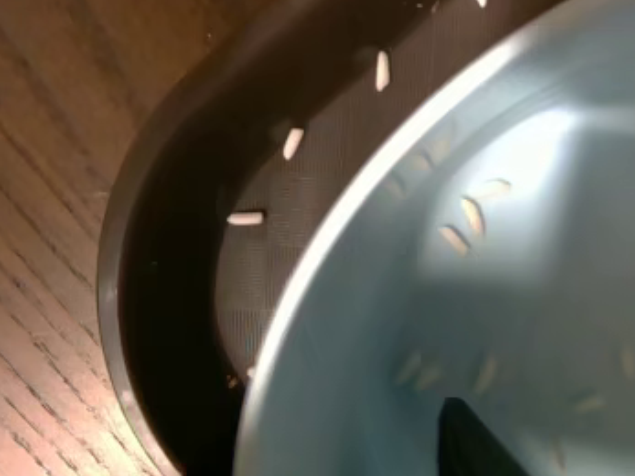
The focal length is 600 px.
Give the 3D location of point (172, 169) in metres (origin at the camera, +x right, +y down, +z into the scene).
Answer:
(-0.024, -0.011, 0.101)

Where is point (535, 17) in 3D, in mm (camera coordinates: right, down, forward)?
(35, -36, 94)

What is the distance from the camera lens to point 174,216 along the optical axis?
0.340ft

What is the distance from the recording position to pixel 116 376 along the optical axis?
108 mm

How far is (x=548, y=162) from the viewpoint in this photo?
86 mm

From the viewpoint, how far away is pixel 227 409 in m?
0.113

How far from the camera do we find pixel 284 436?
0.081 metres

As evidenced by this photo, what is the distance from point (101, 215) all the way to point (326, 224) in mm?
42

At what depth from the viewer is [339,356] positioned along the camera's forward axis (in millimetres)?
86

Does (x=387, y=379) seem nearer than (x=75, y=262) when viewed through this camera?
Yes

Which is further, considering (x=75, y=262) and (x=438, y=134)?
(x=75, y=262)

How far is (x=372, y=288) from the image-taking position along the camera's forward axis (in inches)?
3.47

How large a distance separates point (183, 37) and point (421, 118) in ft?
0.141

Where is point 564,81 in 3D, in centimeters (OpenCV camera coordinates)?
(3.5, -2.2, 8.1)

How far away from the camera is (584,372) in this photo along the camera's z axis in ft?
0.312

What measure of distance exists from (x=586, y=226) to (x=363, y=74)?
4.4 centimetres

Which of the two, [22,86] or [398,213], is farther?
[22,86]

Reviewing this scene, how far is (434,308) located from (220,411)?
0.047 meters

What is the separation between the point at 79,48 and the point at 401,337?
7.4 centimetres

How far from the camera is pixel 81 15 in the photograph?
0.105 metres

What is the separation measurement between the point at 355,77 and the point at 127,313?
0.056 metres
